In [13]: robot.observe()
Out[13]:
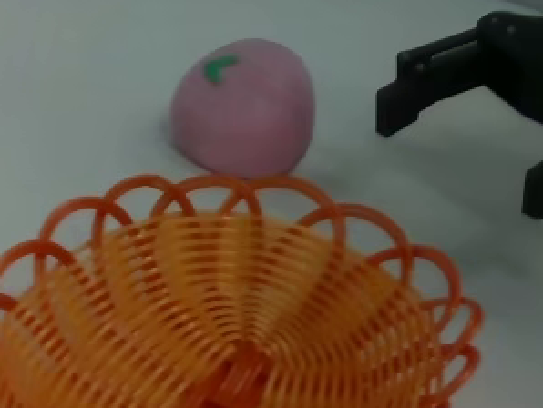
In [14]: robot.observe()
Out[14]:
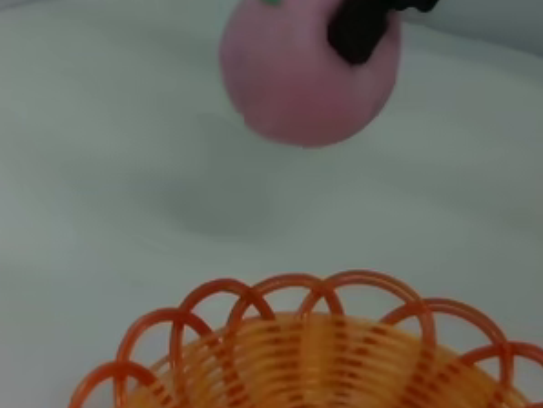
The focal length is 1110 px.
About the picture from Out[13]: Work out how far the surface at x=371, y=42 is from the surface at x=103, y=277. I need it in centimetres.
My estimate is 39.3 cm.
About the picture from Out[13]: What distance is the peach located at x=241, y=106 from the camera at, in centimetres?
The peach located at x=241, y=106 sits about 44.9 cm away.
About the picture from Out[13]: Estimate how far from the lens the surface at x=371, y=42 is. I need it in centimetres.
Estimated at 68.2 cm.
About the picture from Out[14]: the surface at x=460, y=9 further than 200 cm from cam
no
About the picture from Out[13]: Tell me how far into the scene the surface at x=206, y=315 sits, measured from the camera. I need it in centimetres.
34.9 cm.
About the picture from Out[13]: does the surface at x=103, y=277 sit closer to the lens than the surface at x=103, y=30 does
yes
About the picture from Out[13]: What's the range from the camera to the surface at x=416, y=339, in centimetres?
Maybe 33.5 cm.
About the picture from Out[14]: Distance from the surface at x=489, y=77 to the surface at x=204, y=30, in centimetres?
The distance is about 19.2 cm.
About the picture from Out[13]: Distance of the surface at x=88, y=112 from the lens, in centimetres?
Looks like 49.2 cm.
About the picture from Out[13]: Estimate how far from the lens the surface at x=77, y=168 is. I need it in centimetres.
Roughly 44.0 cm from the viewpoint.
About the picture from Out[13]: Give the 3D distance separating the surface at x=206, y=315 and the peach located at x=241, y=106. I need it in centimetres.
approx 12.6 cm
